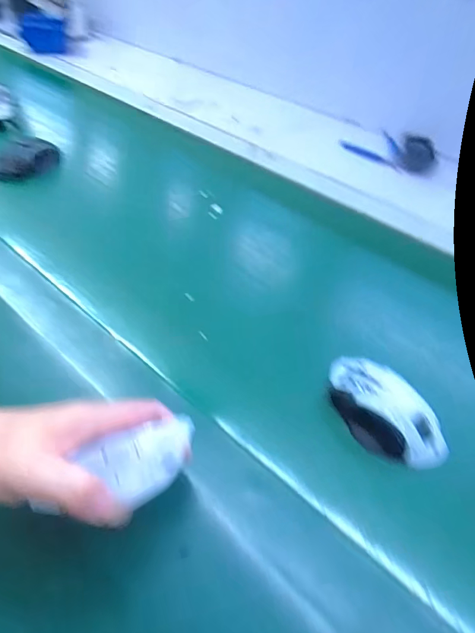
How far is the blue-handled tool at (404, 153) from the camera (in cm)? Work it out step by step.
Opposite edges: (340, 141), (433, 169)
Real size across the view ≈ 18.3 cm
Apparent size = sqrt((433 - 340)^2 + (169 - 141)^2) = 97 px
Focal length ≈ 400 px
Distance = focal length * real size / apparent size = 400 * 18.3 / 97 = 75.5 cm
